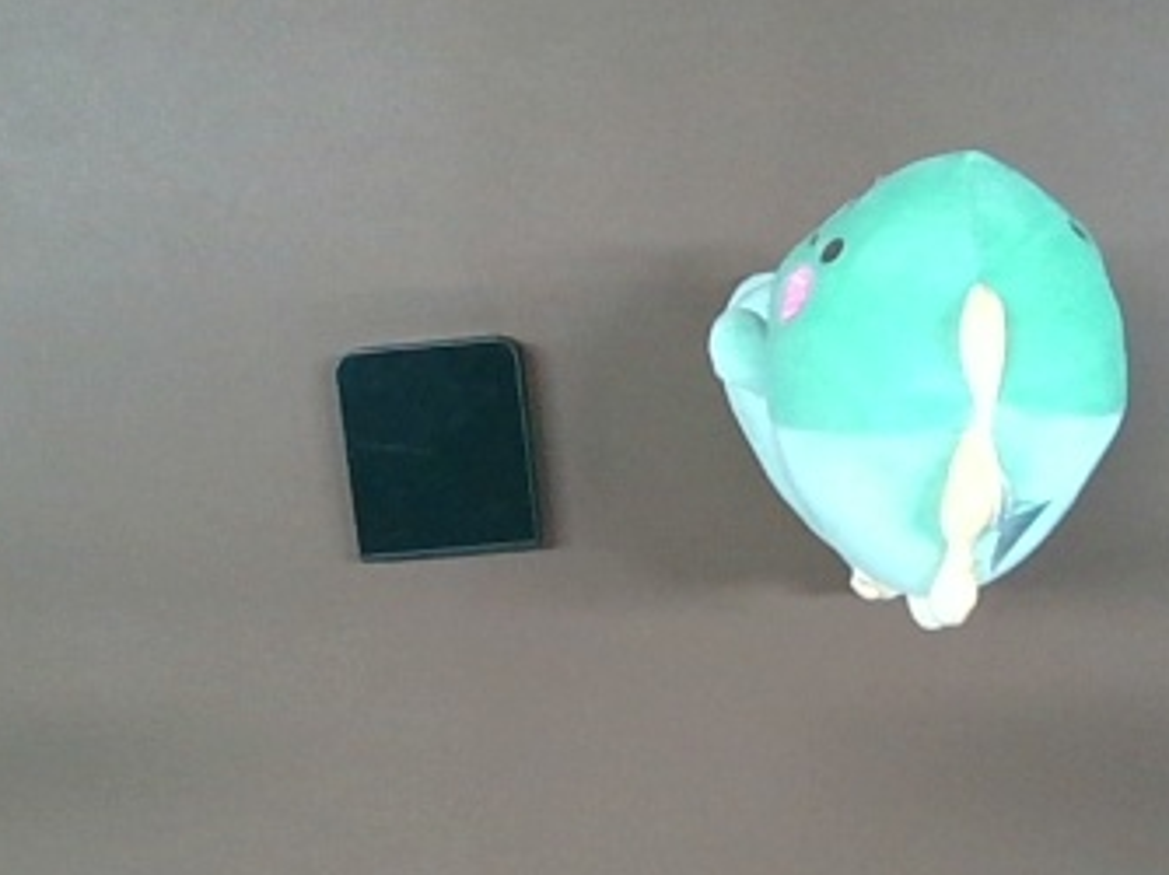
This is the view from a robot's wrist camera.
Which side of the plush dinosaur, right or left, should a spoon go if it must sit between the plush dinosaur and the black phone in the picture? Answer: left
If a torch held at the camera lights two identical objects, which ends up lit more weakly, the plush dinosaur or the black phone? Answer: the black phone
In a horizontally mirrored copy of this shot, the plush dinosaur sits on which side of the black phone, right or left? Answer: left
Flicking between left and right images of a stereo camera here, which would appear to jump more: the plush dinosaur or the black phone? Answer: the plush dinosaur
